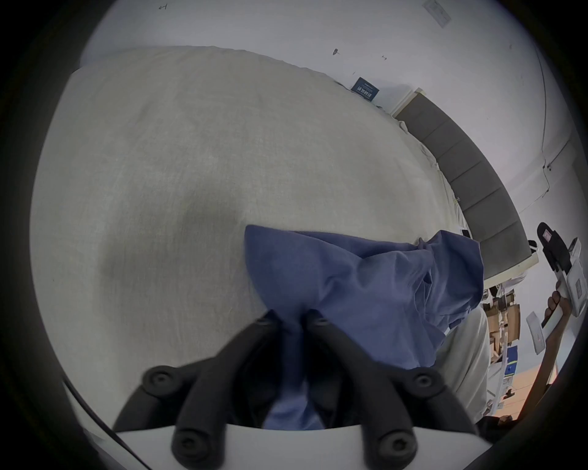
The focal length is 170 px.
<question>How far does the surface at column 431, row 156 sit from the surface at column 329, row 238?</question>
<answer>94.6 centimetres</answer>
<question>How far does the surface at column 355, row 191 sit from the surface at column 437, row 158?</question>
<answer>87.3 centimetres</answer>
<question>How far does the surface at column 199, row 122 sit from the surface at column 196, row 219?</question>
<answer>12.9 centimetres</answer>
